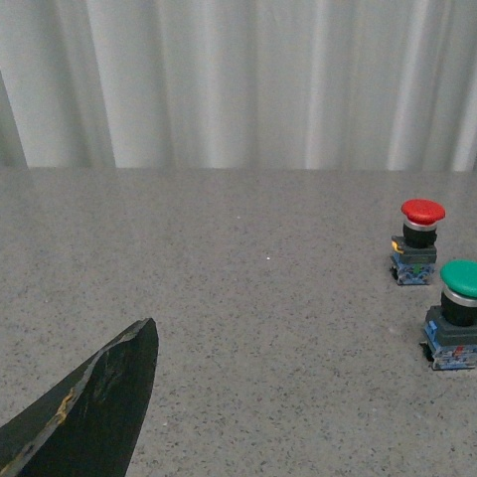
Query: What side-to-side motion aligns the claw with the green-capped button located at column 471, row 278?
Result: My estimate is 11.7 centimetres right.
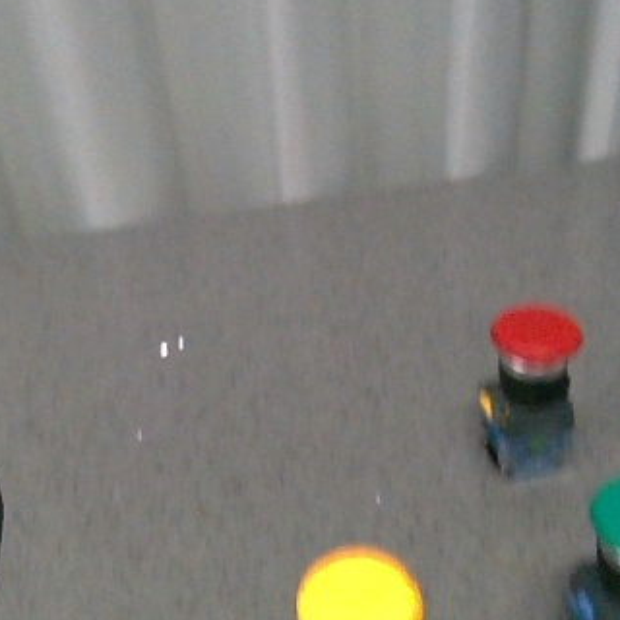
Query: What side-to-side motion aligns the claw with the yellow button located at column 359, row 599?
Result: My estimate is 2.7 centimetres right.
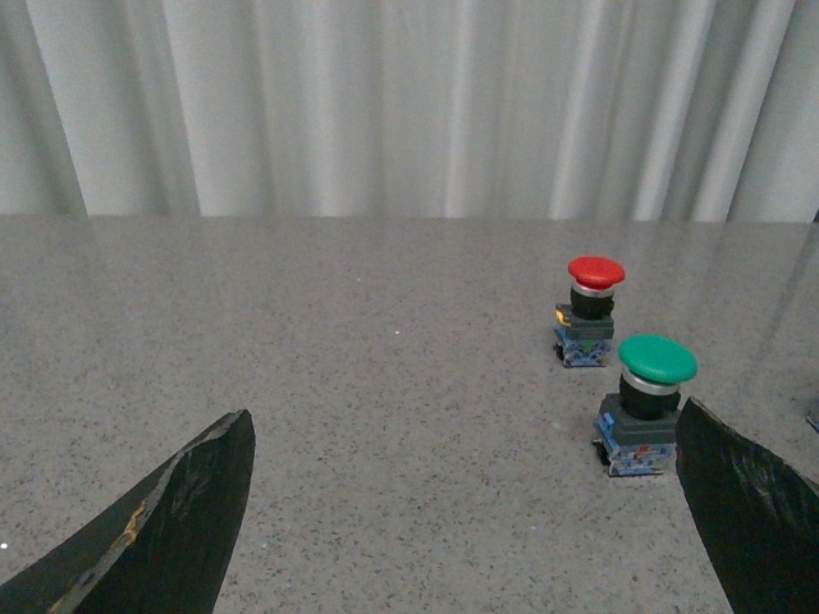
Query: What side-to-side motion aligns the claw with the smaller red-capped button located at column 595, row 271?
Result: My estimate is 11.7 centimetres right.
